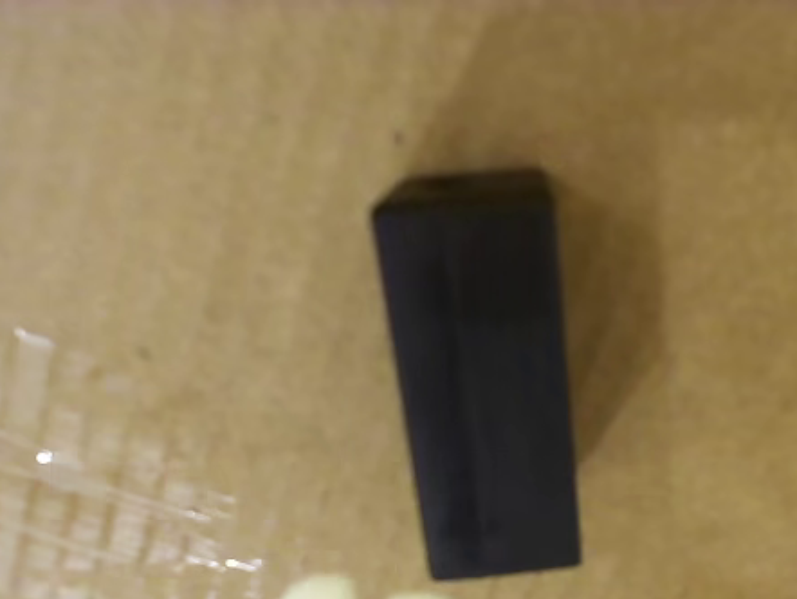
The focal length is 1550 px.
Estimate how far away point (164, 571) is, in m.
0.146
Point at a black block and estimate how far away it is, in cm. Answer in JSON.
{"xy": [466, 242], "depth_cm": 11.9}
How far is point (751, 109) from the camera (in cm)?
13.2
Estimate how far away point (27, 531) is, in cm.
14.4
